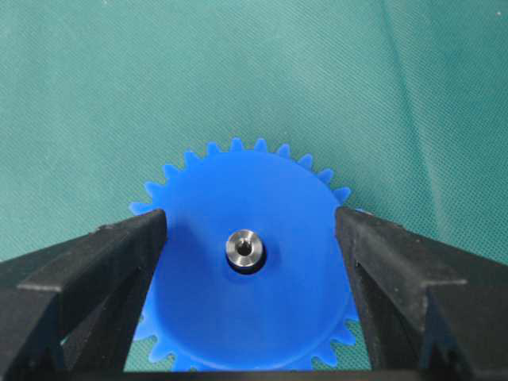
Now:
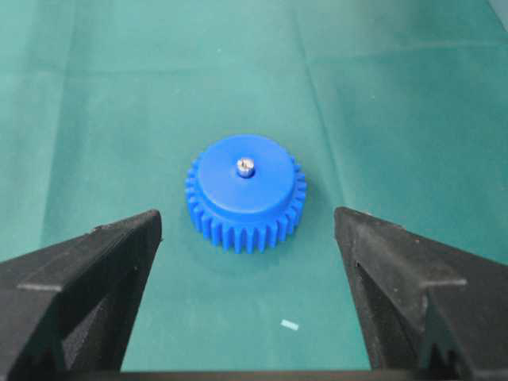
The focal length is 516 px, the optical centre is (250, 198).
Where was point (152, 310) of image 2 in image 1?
out of view
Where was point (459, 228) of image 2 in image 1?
out of view
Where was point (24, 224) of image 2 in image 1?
out of view
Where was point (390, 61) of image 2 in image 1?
out of view
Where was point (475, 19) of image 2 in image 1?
out of view
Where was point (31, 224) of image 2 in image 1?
out of view
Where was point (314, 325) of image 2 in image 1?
out of view
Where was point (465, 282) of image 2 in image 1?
on the gripper
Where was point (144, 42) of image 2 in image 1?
out of view
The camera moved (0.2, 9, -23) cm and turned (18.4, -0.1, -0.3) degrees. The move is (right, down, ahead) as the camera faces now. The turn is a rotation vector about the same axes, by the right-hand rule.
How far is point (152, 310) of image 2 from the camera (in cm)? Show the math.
Same point in image 1: out of view, so can't triangulate
Estimated depth ≈ 36.1 cm
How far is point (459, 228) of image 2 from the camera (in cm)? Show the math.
Same point in image 1: out of view, so can't triangulate
Estimated depth ≈ 40.5 cm
